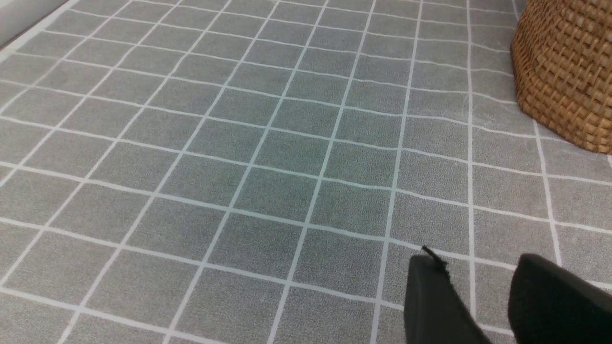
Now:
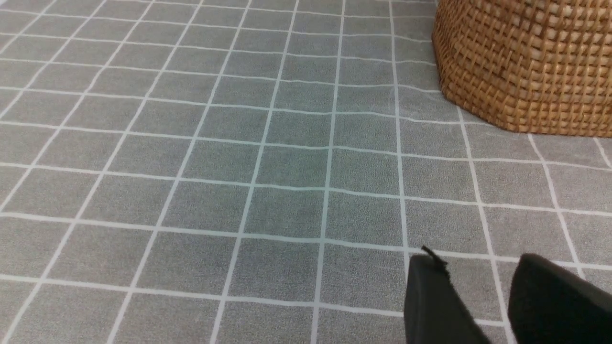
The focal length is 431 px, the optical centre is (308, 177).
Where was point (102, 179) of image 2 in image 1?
[181, 158]
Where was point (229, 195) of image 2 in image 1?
[298, 185]
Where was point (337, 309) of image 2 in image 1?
[398, 309]
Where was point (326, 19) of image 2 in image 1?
[402, 22]
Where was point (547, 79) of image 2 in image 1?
out of view
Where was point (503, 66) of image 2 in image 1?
[589, 83]
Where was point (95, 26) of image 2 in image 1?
[180, 14]
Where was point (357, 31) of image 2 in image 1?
[432, 36]
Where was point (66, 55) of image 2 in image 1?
[152, 39]
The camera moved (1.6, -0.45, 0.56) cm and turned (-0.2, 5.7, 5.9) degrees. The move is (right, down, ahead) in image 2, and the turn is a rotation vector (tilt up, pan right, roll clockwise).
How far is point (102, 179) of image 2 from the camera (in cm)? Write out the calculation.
Same point in image 1: (181, 158)
Lens distortion: small
Corrected for the turn = (181, 158) rotated by (0.2, -5.7, -5.9) degrees = (131, 172)
Shift in x = 131 - 102 = 29 px
Pixels from centre = 131 - 308 = -177 px
Depth = (focal length × move right - pixels from centre × move ahead) / shift = (431 × 1.6 - (-177) × 0.56) / 29 = (689.6 - (-99.12)) / 29 = 788.72 / 29 = 27.2 cm
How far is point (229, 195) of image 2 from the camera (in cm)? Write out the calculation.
Same point in image 1: (298, 185)
Lens distortion: small
Corrected for the turn = (298, 185) rotated by (0.2, -5.7, -5.9) degrees = (256, 187)
Shift in x = 256 - 229 = 27 px
Pixels from centre = 256 - 308 = -52 px
Depth = (focal length × move right - pixels from centre × move ahead) / shift = (431 × 1.6 - (-52) × 0.56) / 27 = (689.6 - (-29.12)) / 27 = 718.72 / 27 = 26.6 cm
